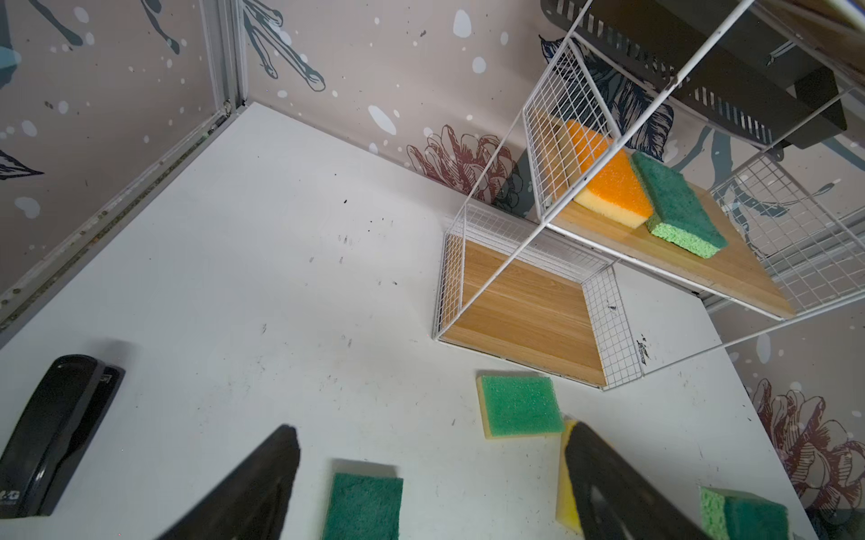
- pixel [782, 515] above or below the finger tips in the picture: below
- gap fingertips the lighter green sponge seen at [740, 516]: 0.27 metres
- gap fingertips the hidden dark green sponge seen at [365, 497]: 0.26 metres
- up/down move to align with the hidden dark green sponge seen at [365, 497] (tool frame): down: 0.23 metres
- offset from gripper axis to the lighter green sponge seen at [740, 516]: right: 0.22 metres, down: 0.16 metres
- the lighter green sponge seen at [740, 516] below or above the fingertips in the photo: below
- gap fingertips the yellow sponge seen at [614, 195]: 0.26 metres
